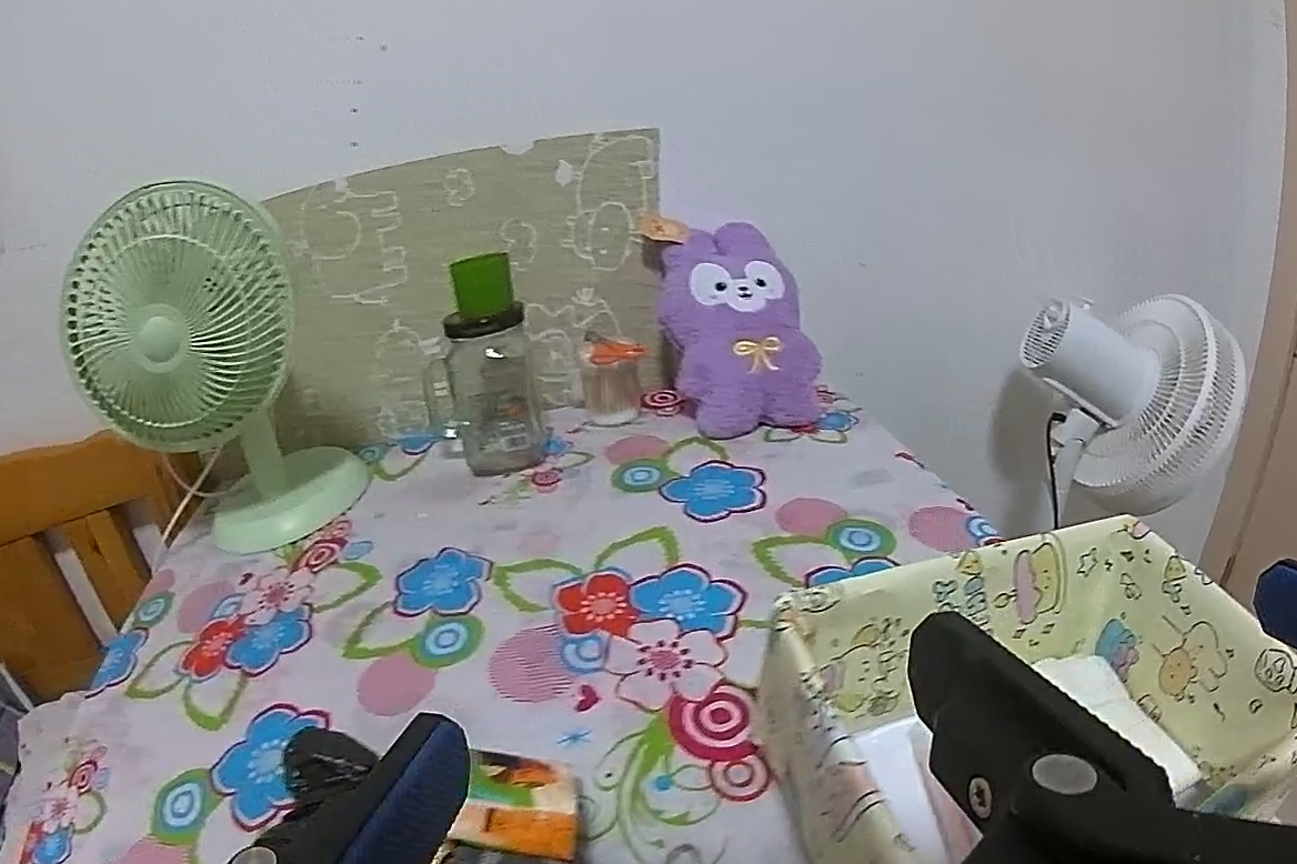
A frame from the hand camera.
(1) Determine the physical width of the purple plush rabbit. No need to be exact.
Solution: roughly 12 centimetres
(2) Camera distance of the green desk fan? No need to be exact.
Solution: roughly 34 centimetres
